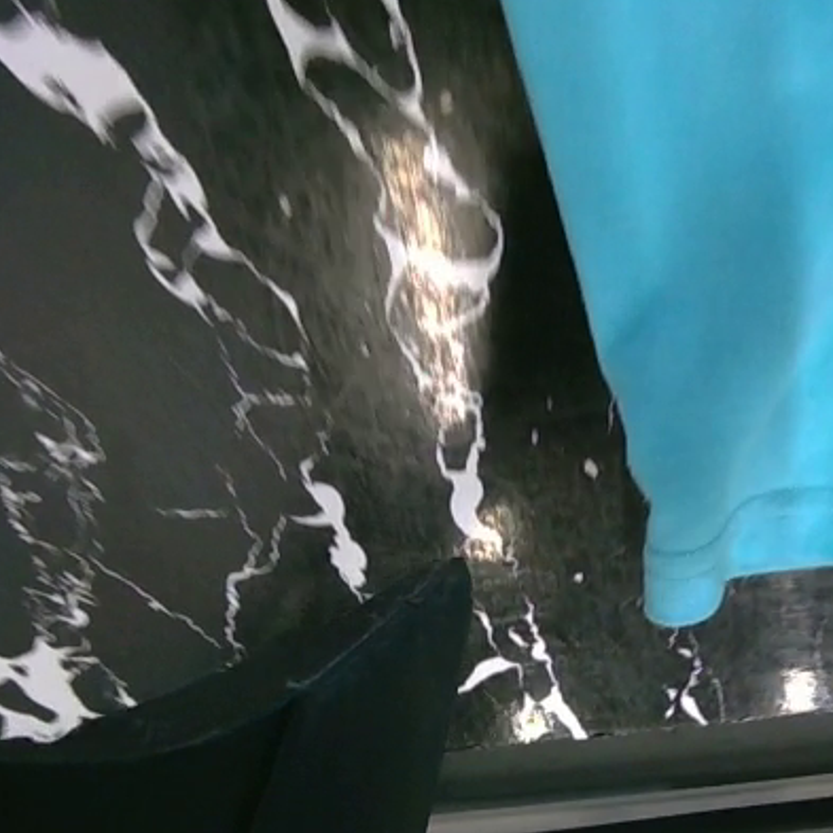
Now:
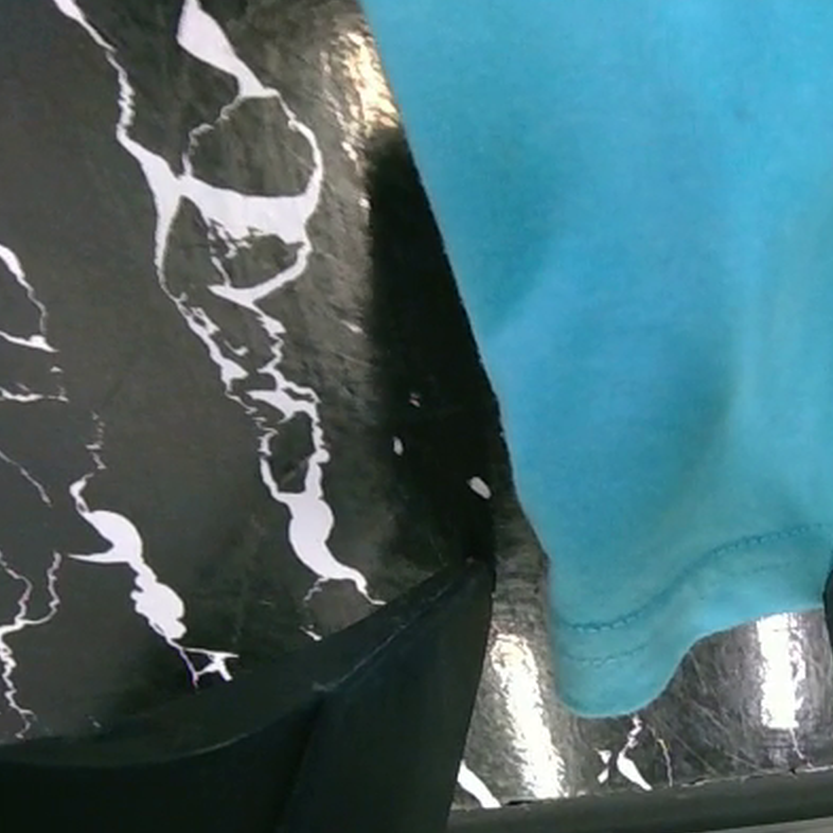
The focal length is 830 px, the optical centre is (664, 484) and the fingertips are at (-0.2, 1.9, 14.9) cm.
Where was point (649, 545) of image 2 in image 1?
[718, 494]
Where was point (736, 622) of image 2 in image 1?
[768, 565]
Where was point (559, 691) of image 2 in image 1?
[651, 611]
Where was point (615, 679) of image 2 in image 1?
[692, 596]
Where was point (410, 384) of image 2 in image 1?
[547, 392]
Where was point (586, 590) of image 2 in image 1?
[676, 526]
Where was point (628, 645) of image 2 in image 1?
[702, 568]
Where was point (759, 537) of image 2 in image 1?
[784, 491]
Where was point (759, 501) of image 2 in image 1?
[789, 466]
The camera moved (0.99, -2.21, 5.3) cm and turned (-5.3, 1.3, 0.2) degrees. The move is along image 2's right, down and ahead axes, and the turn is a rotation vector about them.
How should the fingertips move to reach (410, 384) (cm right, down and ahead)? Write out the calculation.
In image 1: (547, 392)
Lens distortion: small
Without the rotation = (547, 392) rotated by (5.3, -1.3, -0.2) degrees = (525, 313)
Disparity in x = 525 - 410 = 115 px
Pixels from centre = 525 - 664 = -139 px
Depth = (focal length * move right - pixels from centre * move ahead) / disparity = (830 * 0.99 - (-139) * 5.3) / 115 = (821.7 - (-736.7)) / 115 = 1558.4 / 115 = 13.6 cm
Right of the camera = (x - centre x) * depth / focal length = (410 - 664) * 13.6 / 830 = -4.2 cm
Down from the camera = (y - centre y) * depth / focal length = (384 - 484) * 13.6 / 830 = -1.6 cm
Offset = (right, down, depth) - fingertips = (-4.2, -1.6, 13.6) - (-0.2, 1.9, 14.9) = (-4.0, -3.5, -1.3) cm
Between the fingers? no
